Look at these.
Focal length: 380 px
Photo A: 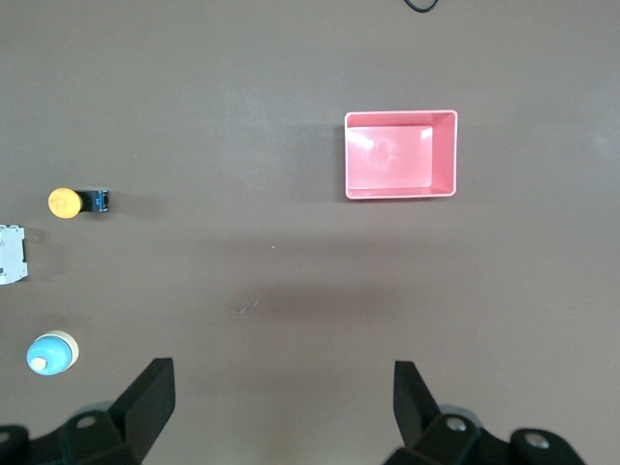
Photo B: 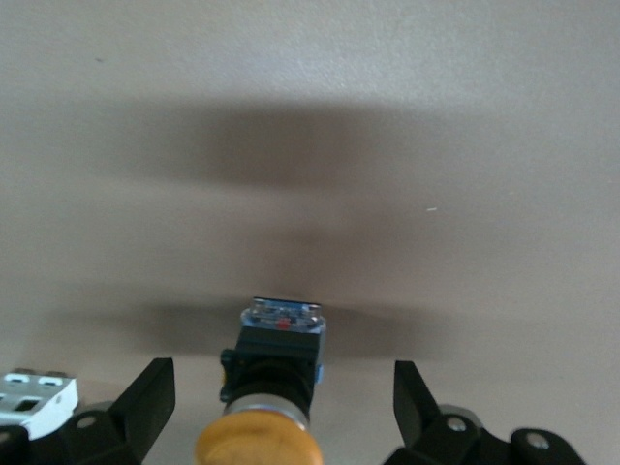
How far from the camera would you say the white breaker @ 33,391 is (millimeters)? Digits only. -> 181
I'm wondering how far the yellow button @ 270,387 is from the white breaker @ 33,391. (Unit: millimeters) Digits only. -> 139
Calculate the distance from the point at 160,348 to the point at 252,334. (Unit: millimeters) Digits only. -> 66
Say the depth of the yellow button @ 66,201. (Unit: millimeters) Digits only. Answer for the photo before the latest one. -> 468
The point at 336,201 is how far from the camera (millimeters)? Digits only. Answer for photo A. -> 556
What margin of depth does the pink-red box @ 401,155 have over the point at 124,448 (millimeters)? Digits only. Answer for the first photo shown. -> 455
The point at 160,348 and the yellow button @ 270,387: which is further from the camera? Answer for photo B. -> point at 160,348
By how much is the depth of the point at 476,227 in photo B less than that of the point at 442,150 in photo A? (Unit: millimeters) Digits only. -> 355
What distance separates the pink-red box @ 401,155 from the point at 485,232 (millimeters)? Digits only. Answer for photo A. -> 177
